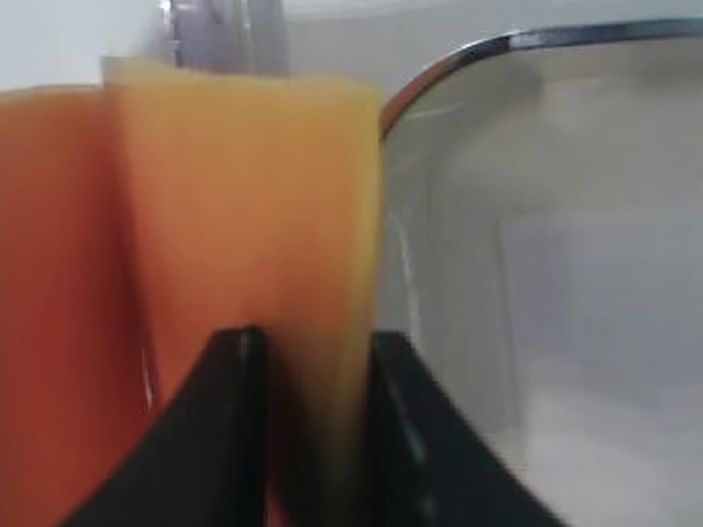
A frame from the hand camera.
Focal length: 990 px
camera-nearest of the point at (402, 519) and the tray at (667, 288) ... The point at (402, 519)
depth to the point at (550, 167) ... 16.9 centimeters
Distance (the point at (667, 305), the tray at (667, 288)) ... 0.3 centimeters
depth of the point at (639, 57) ... 15.9 centimeters
the point at (697, 388)–the point at (550, 167) distance ... 4.5 centimeters
the point at (554, 467) distance from lens ... 18.7 centimeters
estimated 3D distance, the point at (493, 31) to the point at (554, 467) ... 7.9 centimeters
camera range to the point at (697, 388) ... 17.7 centimeters
